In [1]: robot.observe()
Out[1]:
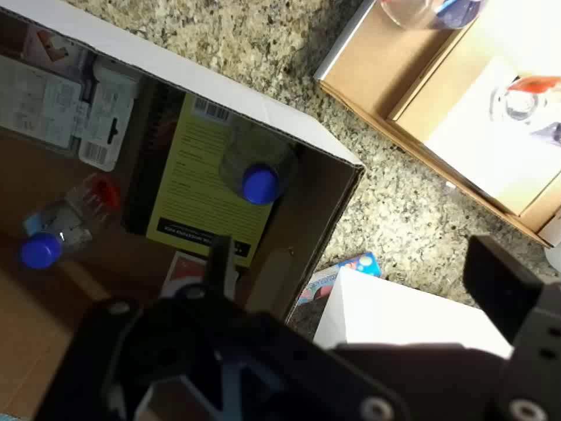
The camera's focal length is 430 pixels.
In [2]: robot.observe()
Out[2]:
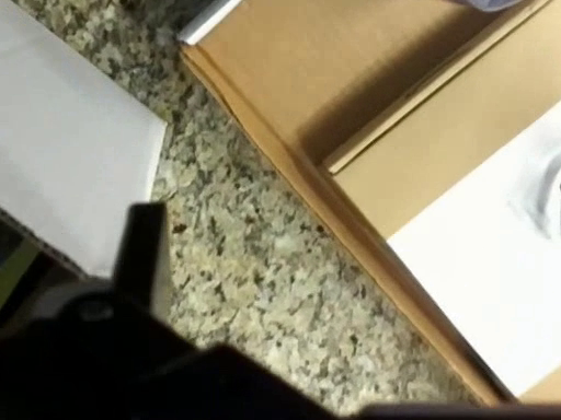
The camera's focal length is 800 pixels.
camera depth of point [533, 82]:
43.2 cm.
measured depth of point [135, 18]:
42.8 cm.
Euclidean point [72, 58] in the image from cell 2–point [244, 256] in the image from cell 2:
15.4 cm.
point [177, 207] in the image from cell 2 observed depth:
46.3 cm.
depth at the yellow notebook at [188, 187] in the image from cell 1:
52.2 cm.
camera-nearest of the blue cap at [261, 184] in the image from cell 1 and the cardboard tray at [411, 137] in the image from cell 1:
The blue cap.
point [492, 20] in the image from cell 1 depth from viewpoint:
49.1 cm.
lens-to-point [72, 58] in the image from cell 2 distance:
40.1 cm.
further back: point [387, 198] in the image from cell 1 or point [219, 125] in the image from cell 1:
Point [387, 198] in the image from cell 1.
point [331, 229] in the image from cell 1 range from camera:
31.8 cm.
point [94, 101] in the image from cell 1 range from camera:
49.2 cm.
